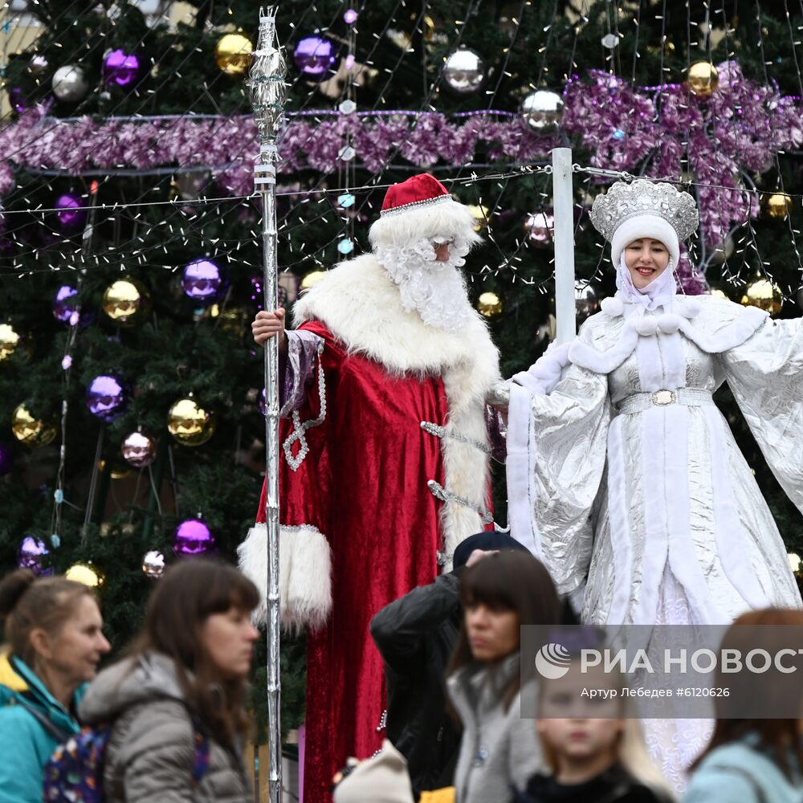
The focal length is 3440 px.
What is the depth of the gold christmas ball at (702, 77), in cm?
1553.9
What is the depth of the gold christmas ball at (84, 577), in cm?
1512.5
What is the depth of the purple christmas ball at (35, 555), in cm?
1571.1
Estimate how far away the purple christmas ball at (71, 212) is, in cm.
1650.0
